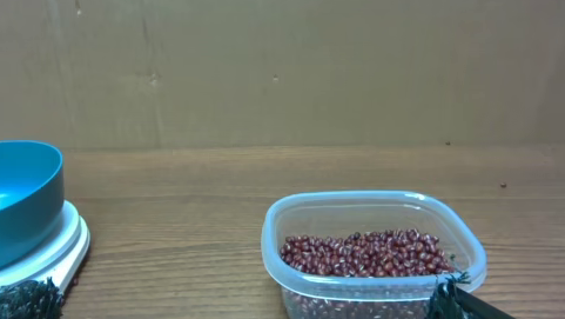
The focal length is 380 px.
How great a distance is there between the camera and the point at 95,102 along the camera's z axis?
594 mm

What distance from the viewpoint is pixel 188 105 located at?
0.60 metres

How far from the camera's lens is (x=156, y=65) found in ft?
1.89

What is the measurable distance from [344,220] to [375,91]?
0.31 metres

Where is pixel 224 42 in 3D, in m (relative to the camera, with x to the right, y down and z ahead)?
(-0.087, -0.174, 0.568)

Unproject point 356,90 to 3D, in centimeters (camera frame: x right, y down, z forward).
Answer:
(11.3, -10.8, 60.8)

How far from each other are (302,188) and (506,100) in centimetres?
36.5

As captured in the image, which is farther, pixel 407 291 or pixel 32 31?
pixel 32 31

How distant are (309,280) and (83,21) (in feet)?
1.68

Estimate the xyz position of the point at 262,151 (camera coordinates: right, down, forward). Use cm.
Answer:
(-3.3, -1.3, 61.5)

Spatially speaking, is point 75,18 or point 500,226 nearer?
point 500,226

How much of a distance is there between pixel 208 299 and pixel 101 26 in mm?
439

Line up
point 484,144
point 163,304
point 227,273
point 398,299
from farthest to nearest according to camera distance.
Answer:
point 484,144, point 227,273, point 163,304, point 398,299

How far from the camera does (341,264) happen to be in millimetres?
312

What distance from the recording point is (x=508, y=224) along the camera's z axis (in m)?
0.45

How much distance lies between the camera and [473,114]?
2.081ft

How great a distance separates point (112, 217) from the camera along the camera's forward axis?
0.44m

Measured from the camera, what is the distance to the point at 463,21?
22.55 inches

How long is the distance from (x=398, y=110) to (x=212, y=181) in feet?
1.04

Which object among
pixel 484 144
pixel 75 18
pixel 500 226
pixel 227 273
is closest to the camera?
pixel 227 273

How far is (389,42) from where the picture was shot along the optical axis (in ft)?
1.90

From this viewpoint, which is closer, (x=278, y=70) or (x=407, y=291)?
(x=407, y=291)

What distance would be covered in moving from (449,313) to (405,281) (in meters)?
0.18
